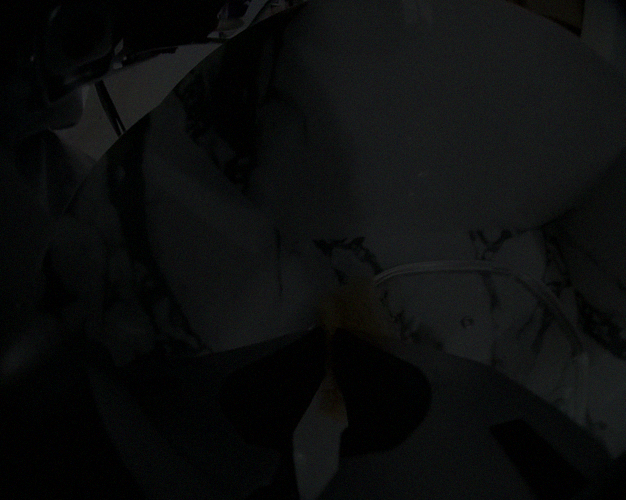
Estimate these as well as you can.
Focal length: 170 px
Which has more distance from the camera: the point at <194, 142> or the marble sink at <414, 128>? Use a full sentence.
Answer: Seen from the camera, of the marble sink at <414, 128> and the point at <194, 142> the further one is the point at <194, 142>.
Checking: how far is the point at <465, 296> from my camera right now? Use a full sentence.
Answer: The z-distance from the camera to the point at <465, 296> is 10.2 cm.
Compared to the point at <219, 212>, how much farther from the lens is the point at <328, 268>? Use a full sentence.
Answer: The difference in camera distance, the point at <328, 268> minus the point at <219, 212>, is 5.5 cm.
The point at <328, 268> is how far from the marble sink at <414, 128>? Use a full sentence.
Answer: The straight-line distance between the marble sink at <414, 128> and the point at <328, 268> is 13.0 cm.
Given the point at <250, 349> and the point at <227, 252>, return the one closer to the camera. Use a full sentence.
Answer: In the comparison between the point at <250, 349> and the point at <227, 252>, the closer to the camera is the point at <250, 349>.
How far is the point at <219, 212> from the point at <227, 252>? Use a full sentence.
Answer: The estimated distance from the point at <227, 252> to the point at <219, 212> is 2.8 cm.
